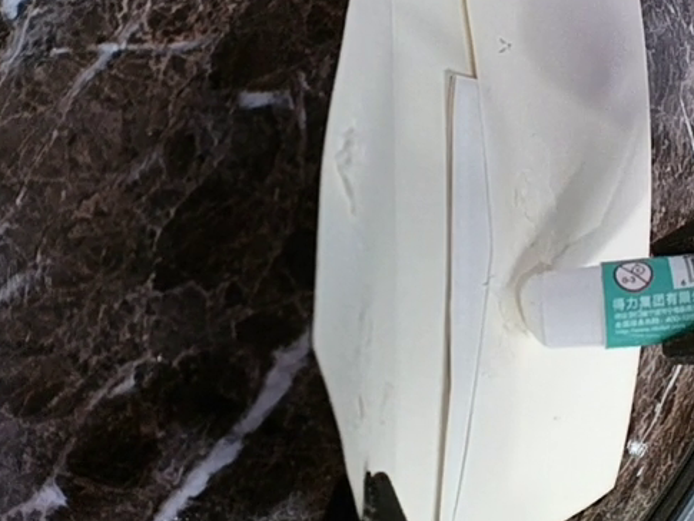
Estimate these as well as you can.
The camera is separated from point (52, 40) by 7.3 centimeters.
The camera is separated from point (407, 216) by 11.0 centimeters.
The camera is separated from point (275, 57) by 9.2 centimeters.
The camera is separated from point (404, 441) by 11.8 centimeters.
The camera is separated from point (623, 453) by 17.5 centimeters.
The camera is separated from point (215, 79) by 8.8 centimeters.
